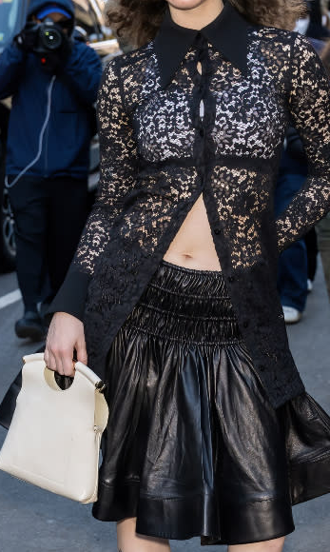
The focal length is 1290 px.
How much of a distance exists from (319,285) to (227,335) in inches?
256

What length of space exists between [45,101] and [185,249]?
15.3ft

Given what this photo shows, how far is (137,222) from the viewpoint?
2.82m

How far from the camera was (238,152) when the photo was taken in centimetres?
275

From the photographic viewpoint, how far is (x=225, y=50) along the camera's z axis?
9.09 feet

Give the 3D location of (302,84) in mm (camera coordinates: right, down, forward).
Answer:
(298, -413, 2803)

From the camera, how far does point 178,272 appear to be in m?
2.81

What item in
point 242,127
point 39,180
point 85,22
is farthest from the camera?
point 85,22

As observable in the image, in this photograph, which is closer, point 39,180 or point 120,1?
point 120,1

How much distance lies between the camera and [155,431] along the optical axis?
2.80 meters

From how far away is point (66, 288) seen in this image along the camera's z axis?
9.32ft

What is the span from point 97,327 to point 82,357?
0.10 metres

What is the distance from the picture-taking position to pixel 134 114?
9.21 ft

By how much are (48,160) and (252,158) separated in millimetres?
4621

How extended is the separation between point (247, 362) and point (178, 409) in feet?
0.60

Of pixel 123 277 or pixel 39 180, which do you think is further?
pixel 39 180

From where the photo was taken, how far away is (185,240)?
9.18 ft

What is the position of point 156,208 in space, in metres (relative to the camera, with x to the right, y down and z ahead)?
(-0.02, -0.14, 2.80)

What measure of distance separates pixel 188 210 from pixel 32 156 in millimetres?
4657

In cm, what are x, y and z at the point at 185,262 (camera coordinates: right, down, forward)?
(5, -3, 281)

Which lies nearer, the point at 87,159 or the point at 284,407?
the point at 284,407

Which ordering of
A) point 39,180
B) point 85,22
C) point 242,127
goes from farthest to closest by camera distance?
point 85,22, point 39,180, point 242,127

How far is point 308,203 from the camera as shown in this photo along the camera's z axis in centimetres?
295
